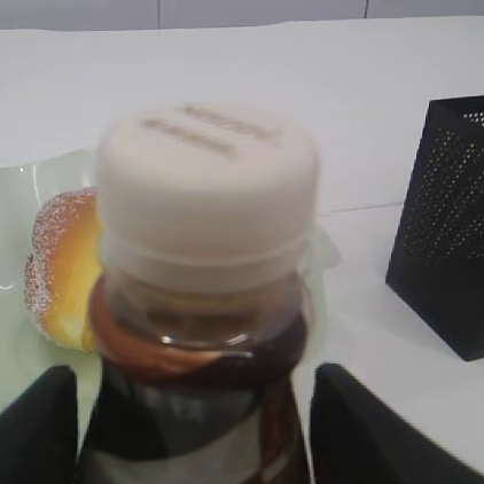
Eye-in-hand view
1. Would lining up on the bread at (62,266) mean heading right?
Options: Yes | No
No
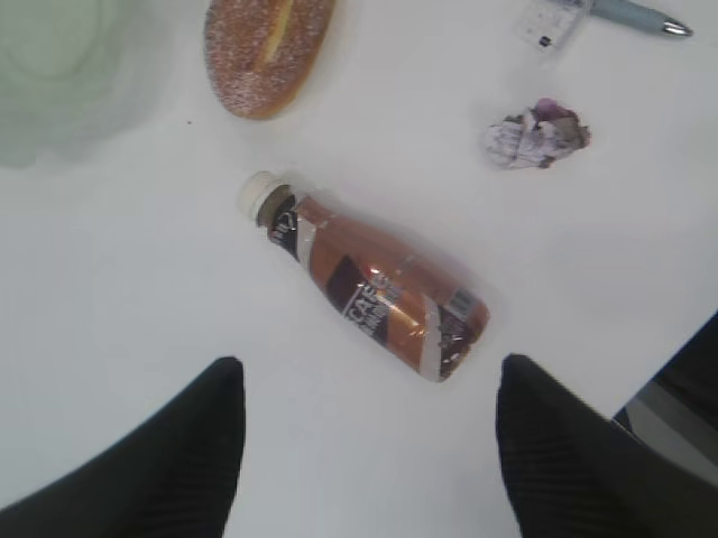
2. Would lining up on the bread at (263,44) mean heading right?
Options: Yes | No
No
